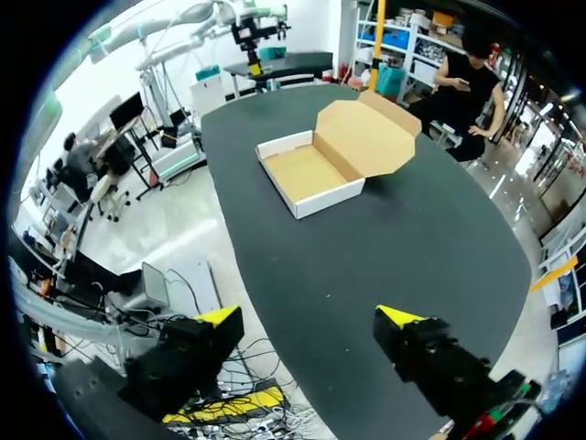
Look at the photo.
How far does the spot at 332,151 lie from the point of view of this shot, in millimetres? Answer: 387 millimetres.
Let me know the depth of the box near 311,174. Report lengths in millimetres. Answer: 390 millimetres.
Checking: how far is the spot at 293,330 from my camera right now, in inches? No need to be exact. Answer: 10 inches.
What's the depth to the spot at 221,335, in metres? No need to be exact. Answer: 0.09 metres.
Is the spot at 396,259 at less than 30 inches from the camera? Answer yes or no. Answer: Yes.
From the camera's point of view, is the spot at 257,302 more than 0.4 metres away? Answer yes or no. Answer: No.
